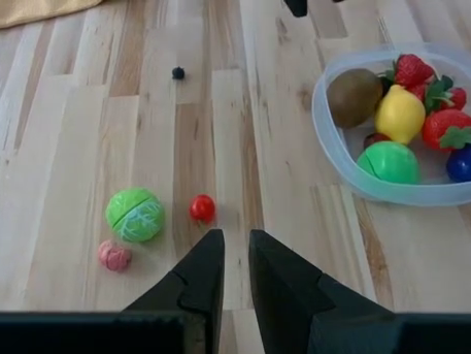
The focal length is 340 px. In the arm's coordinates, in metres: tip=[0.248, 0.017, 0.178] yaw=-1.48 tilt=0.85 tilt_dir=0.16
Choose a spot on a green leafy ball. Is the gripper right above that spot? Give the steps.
Green leafy ball: at (134, 216)
Going straight down, the gripper lands at: (243, 321)
Gap right in the image ≈ -0.088 m
Gap up in the image ≈ 0.078 m
Image right, in the arm's axes = (cos(yaw), sin(yaw)) = (cos(-1.48), sin(-1.48)) = (0.091, -0.996)
Image up, in the arm's axes = (-sin(yaw), cos(yaw)) = (0.996, 0.091)
Move = gap right × image right + gap up × image up = -0.088 × (0.091, -0.996) + 0.078 × (0.996, 0.091) = (0.070, 0.095) m
Goal = tip + move = (0.248, 0.017) + (0.070, 0.095) = (0.318, 0.112) m
Length of the move = √(0.070² + 0.095²) = 0.118 m
Lined up (within 0.02 m)? 0.118 ≥ 0.02, so no
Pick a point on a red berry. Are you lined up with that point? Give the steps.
Red berry: at (201, 207)
Going straight down, the gripper lands at: (243, 321)
Gap right in the image ≈ -0.035 m
Gap up in the image ≈ 0.094 m
Image right, in the arm's axes = (cos(yaw), sin(yaw)) = (cos(-1.48), sin(-1.48)) = (0.091, -0.996)
Image up, in the arm's axes = (-sin(yaw), cos(yaw)) = (0.996, 0.091)
Move = gap right × image right + gap up × image up = -0.035 × (0.091, -0.996) + 0.094 × (0.996, 0.091) = (0.090, 0.043) m
Goal = tip + move = (0.248, 0.017) + (0.090, 0.043) = (0.338, 0.060) m
Length of the move = √(0.090² + 0.043²) = 0.100 m
Lined up (within 0.02 m)? 0.100 ≥ 0.02, so no
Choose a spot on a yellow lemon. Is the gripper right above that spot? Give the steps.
Yellow lemon: at (400, 111)
Going straight down, the gripper lands at: (243, 321)
Gap right in the image ≈ 0.151 m
Gap up in the image ≈ 0.173 m
Image right, in the arm's axes = (cos(yaw), sin(yaw)) = (cos(-1.48), sin(-1.48)) = (0.091, -0.996)
Image up, in the arm's axes = (-sin(yaw), cos(yaw)) = (0.996, 0.091)
Move = gap right × image right + gap up × image up = 0.151 × (0.091, -0.996) + 0.173 × (0.996, 0.091) = (0.186, -0.135) m
Goal = tip + move = (0.248, 0.017) + (0.186, -0.135) = (0.434, -0.118) m
Length of the move = √(0.186² + (-0.135)²) = 0.230 m
Lined up (within 0.02 m)? 0.230 ≥ 0.02, so no
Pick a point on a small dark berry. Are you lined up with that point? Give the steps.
Small dark berry: at (179, 72)
Going straight down, the gripper lands at: (243, 321)
Gap right in the image ≈ -0.065 m
Gap up in the image ≈ 0.273 m
Image right, in the arm's axes = (cos(yaw), sin(yaw)) = (cos(-1.48), sin(-1.48)) = (0.091, -0.996)
Image up, in the arm's axes = (-sin(yaw), cos(yaw)) = (0.996, 0.091)
Move = gap right × image right + gap up × image up = -0.065 × (0.091, -0.996) + 0.273 × (0.996, 0.091) = (0.266, 0.090) m
Goal = tip + move = (0.248, 0.017) + (0.266, 0.090) = (0.514, 0.107) m
Length of the move = √(0.266² + 0.090²) = 0.281 m
Lined up (within 0.02 m)? 0.281 ≥ 0.02, so no
